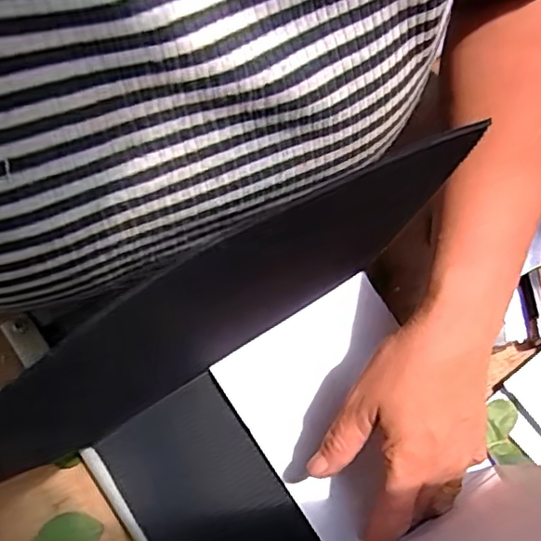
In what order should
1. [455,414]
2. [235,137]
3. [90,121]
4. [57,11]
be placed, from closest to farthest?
[57,11] < [90,121] < [235,137] < [455,414]

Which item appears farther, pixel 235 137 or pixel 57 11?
pixel 235 137

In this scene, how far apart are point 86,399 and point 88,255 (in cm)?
21.0

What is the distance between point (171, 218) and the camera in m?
0.241

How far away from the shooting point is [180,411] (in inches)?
16.21

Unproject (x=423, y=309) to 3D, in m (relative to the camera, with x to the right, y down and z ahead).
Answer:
(0.081, 0.021, 0.325)

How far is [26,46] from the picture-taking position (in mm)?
183

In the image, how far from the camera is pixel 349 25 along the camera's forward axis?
227 mm

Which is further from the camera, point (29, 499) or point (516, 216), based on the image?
point (29, 499)

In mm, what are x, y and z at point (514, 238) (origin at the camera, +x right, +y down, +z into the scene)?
(128, -17, 321)

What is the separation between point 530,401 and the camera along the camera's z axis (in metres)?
0.408

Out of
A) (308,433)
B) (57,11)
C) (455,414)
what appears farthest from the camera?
(308,433)

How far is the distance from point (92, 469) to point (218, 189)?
0.815 feet

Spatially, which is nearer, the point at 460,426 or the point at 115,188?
the point at 115,188

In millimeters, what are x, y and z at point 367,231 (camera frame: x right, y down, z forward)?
(56, -21, 360)

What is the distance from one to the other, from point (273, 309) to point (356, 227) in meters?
0.075

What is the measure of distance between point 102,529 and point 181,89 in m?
0.317

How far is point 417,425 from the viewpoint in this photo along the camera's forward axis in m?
0.315

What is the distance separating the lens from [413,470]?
316 mm

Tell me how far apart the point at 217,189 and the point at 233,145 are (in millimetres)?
18

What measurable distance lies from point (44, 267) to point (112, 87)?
0.219 ft

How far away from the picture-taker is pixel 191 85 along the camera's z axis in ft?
0.684

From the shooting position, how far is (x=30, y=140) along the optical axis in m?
0.199
